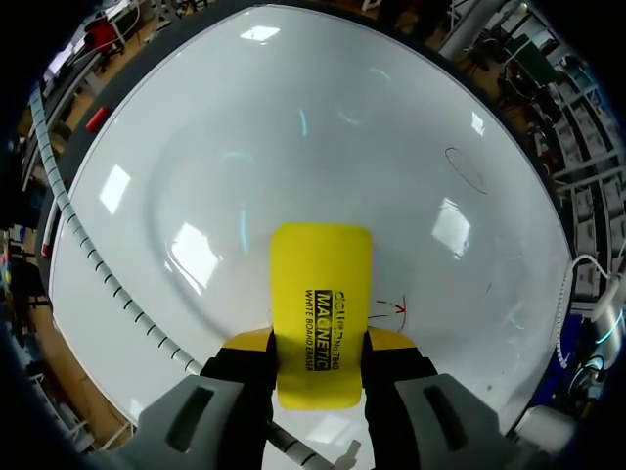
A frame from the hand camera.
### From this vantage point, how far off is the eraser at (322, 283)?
The camera is 8.8 cm from the eraser at (322, 283).

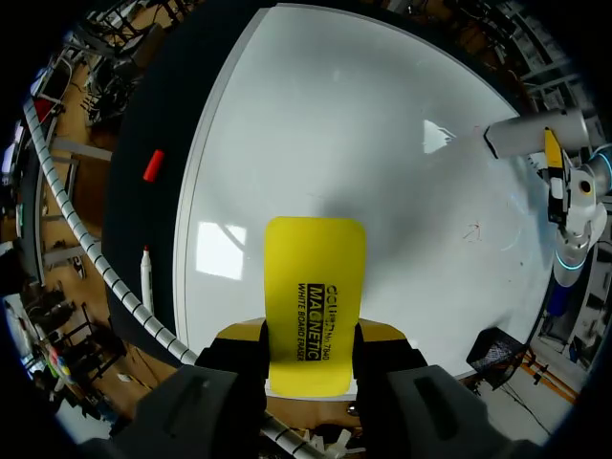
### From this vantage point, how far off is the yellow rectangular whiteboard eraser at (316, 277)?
The camera is 9.0 cm from the yellow rectangular whiteboard eraser at (316, 277).

